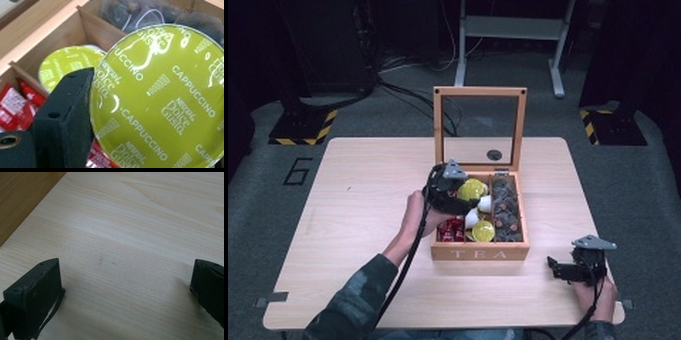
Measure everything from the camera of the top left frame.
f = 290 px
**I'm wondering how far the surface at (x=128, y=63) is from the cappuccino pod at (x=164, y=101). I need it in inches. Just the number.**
0.6

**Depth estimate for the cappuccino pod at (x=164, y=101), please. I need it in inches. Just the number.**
3.3

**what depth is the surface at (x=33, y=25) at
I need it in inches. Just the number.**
9.0

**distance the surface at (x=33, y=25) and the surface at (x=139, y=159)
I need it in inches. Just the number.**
6.8

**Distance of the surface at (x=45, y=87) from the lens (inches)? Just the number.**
7.9

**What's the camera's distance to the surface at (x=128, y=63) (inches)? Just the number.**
3.3

